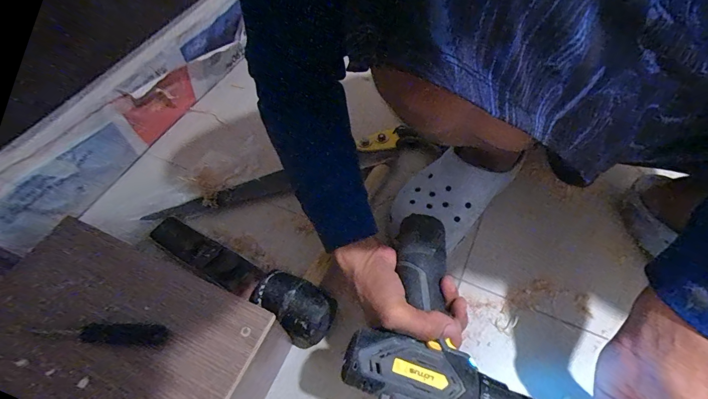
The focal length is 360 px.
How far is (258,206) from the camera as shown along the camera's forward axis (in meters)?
0.566

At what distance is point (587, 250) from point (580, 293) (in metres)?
0.072

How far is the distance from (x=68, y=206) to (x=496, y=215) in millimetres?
656

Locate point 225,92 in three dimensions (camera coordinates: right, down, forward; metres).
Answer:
(-0.283, -0.237, 0.790)

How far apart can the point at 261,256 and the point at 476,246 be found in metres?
0.310

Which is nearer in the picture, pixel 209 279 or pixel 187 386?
pixel 187 386

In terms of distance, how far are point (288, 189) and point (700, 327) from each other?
49.3cm

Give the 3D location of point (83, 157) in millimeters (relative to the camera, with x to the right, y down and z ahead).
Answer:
(-416, -65, 551)

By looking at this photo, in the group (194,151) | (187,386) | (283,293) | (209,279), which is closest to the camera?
(187,386)

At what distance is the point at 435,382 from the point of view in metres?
0.302

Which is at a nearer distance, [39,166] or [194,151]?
[39,166]

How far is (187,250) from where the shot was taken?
0.510 m

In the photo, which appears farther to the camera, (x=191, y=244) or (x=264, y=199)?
(x=264, y=199)

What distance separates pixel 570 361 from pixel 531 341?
46 mm

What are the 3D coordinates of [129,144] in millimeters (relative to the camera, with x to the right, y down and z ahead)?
(-388, -95, 619)

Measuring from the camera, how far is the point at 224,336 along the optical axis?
340mm

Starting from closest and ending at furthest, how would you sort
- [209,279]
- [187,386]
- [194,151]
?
[187,386], [209,279], [194,151]

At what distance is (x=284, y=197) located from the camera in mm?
575

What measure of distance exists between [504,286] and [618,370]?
0.169m

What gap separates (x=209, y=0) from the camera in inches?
25.75

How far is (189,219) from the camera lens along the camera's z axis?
546 mm

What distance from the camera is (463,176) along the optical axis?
496 millimetres

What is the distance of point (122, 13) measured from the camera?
1.489 feet
